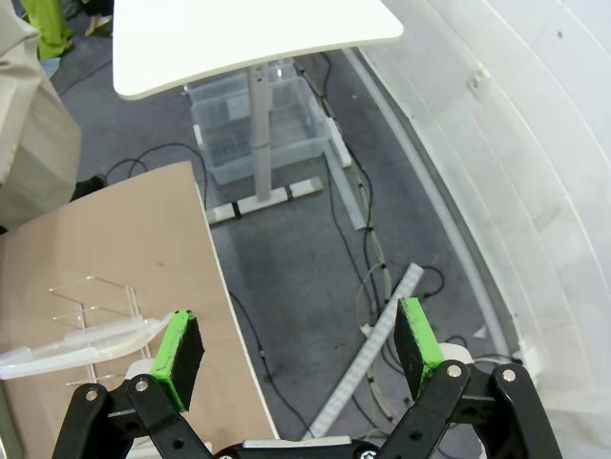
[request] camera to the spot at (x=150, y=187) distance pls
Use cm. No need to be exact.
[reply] 47 cm.
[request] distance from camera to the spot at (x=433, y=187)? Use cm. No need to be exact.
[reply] 153 cm.
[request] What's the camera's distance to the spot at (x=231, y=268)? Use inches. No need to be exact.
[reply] 53 in.
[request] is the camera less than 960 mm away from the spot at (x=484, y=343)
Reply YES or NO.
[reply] NO.
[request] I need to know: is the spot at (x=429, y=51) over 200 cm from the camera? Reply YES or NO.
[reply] NO.
